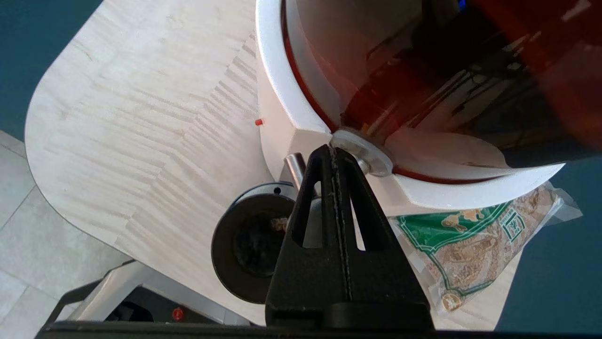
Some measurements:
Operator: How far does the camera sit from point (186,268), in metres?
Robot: 0.352 metres
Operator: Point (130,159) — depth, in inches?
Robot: 14.4 inches
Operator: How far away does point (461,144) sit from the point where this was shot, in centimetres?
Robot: 10.5 centimetres
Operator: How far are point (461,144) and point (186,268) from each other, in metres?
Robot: 0.336 metres
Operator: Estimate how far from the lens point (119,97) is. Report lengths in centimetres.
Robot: 37.7 centimetres
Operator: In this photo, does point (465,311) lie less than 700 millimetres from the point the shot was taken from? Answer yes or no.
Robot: yes
